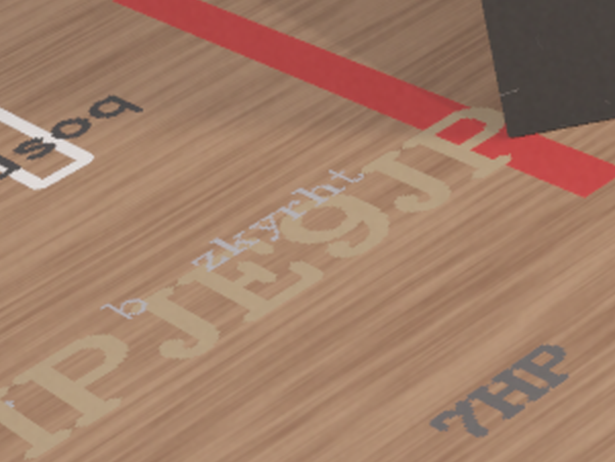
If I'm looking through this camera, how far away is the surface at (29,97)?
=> The range from the camera to the surface at (29,97) is 0.475 m.
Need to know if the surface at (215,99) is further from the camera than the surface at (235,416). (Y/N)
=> Y
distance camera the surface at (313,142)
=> Looking through the camera, the surface at (313,142) is about 0.436 m away.
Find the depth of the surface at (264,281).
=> The z-distance from the camera to the surface at (264,281) is 0.399 m.
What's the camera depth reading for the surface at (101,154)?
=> The surface at (101,154) has a depth from the camera of 0.449 m.
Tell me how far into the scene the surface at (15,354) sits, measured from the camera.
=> The surface at (15,354) appears at a camera distance of 0.397 m.
